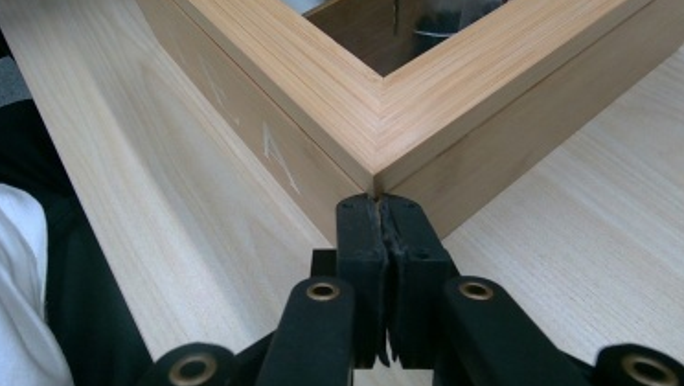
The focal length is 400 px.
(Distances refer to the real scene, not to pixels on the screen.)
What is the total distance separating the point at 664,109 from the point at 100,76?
333 mm

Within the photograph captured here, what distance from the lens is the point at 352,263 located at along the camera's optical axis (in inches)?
2.93

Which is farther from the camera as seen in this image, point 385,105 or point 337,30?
point 337,30

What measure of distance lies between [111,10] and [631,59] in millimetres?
336

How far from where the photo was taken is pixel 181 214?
0.197 meters

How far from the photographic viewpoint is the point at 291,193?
0.625 ft

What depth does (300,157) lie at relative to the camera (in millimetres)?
128

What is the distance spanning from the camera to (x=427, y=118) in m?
0.104

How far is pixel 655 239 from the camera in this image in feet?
0.564

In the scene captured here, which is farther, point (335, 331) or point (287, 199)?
point (287, 199)

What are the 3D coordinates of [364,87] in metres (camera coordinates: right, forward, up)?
(0.006, 0.111, 0.029)

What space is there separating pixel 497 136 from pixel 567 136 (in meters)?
0.090

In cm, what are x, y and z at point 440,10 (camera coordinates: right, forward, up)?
(4.5, 18.3, 8.3)

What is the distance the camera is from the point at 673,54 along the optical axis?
0.755 feet

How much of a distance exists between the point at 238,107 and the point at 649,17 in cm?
16.9

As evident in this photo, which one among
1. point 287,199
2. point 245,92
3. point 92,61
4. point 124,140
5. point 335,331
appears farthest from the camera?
point 92,61

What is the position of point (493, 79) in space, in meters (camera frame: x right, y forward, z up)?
(0.041, 0.110, 0.031)

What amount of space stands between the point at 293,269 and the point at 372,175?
0.092 m

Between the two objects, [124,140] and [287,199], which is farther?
[124,140]

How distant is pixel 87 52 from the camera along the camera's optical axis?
0.902 feet

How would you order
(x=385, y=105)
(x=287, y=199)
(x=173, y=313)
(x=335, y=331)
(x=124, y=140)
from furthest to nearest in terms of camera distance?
(x=124, y=140), (x=287, y=199), (x=173, y=313), (x=385, y=105), (x=335, y=331)

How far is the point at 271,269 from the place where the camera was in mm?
178

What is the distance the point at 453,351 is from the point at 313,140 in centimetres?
6.1
